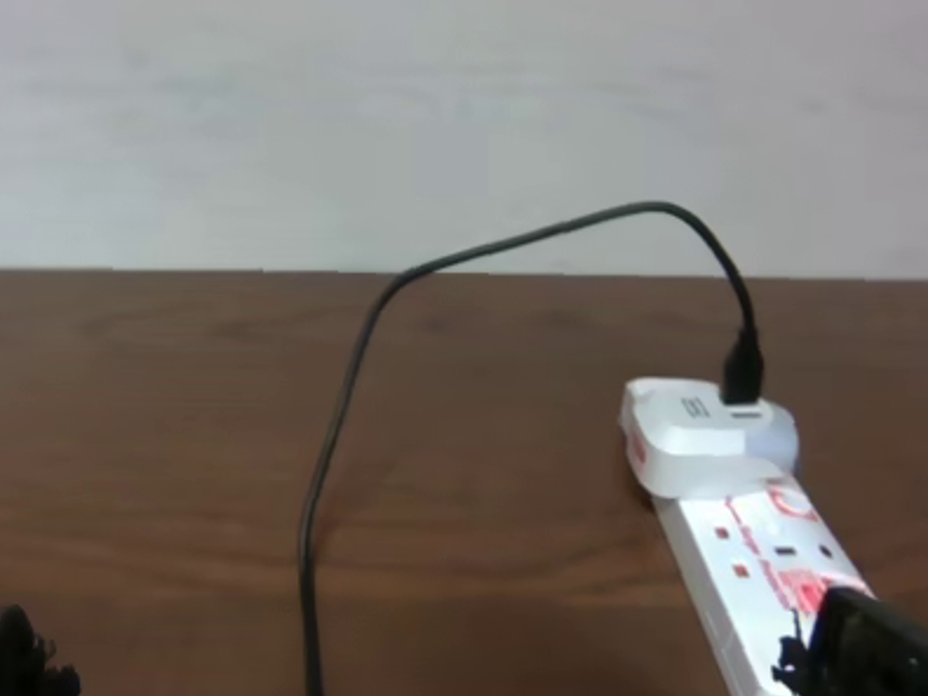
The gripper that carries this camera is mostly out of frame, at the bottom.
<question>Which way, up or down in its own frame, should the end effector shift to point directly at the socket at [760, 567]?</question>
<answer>It's down in the gripper's frame.</answer>
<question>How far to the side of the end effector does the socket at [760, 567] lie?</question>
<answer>Close to 137 mm right.</answer>
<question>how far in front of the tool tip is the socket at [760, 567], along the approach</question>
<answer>170 mm more.</answer>
